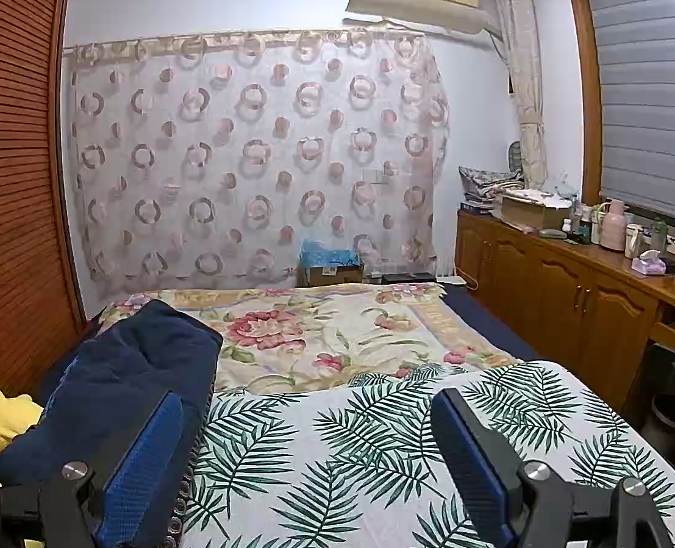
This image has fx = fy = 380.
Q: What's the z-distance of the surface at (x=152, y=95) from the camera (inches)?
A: 67.8 in
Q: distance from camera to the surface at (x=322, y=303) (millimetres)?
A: 1392 mm
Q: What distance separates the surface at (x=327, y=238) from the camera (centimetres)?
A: 216.0 cm
